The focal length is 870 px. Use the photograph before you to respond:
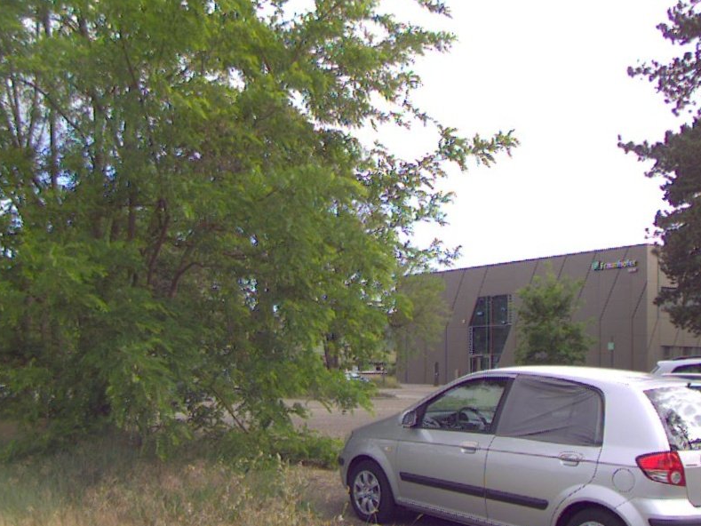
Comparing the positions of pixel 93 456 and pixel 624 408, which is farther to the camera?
pixel 93 456

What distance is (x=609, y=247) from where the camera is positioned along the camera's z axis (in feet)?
217

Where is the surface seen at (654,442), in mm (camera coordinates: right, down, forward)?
(2042, 1176, 6060)

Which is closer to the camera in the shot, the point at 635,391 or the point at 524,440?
the point at 635,391

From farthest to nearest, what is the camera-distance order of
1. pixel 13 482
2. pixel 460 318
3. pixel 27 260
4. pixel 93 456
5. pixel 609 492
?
pixel 460 318
pixel 93 456
pixel 13 482
pixel 27 260
pixel 609 492

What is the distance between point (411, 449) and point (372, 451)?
20.3 inches

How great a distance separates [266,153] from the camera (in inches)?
376

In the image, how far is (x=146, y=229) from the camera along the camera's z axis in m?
11.2

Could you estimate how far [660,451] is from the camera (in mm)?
5985

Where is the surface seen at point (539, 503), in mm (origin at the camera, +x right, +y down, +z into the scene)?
(1383, 1699, 6451)

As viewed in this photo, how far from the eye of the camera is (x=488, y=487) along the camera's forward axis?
6.79 metres

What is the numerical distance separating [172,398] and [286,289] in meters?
1.76

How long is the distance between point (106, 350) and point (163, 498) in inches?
56.2

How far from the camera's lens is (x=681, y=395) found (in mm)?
7190

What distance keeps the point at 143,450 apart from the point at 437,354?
235 ft

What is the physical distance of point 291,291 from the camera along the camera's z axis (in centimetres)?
901

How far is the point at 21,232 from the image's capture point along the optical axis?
8.17 metres

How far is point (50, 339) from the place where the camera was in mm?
13336

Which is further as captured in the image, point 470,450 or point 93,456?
point 93,456

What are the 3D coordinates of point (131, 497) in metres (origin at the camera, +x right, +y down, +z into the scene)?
(-1.93, 1.97, 7.41)

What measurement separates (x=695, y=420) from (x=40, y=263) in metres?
5.56

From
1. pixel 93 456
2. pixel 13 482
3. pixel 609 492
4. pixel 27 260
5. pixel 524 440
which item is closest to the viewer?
pixel 609 492

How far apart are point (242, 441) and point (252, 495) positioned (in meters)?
2.51
